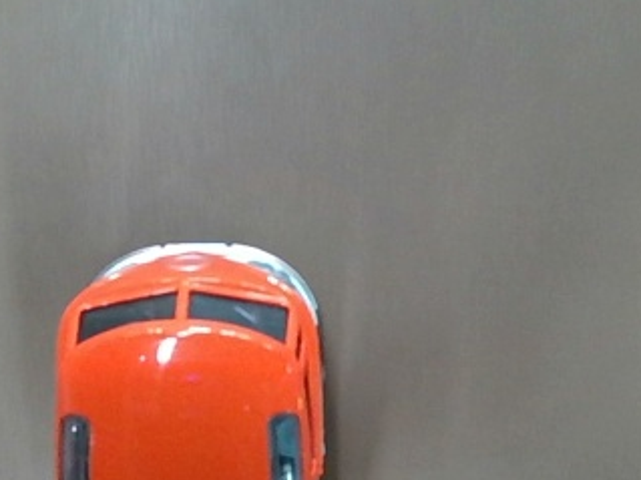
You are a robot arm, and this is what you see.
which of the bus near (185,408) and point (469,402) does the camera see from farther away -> point (469,402)
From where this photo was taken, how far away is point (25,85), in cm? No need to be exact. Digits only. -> 17
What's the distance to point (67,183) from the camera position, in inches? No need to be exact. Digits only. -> 7
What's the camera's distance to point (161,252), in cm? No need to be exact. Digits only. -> 16
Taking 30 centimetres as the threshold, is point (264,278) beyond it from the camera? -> nope
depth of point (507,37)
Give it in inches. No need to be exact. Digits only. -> 7
